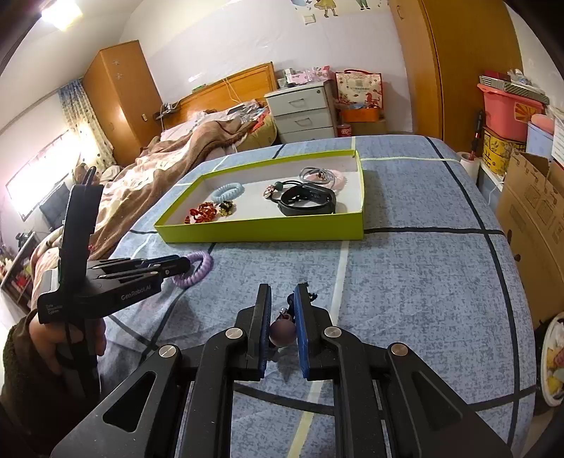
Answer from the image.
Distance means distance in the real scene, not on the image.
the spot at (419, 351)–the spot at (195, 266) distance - 235mm
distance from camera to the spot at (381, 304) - 145mm
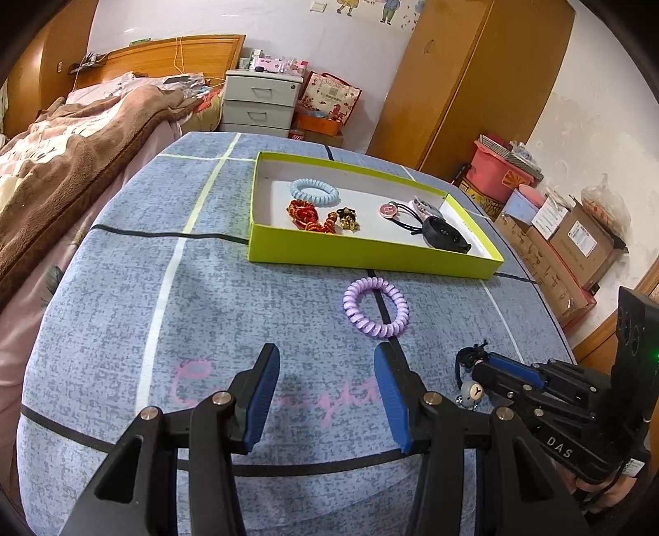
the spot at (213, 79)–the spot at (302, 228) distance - 1600mm
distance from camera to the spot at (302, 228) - 221mm
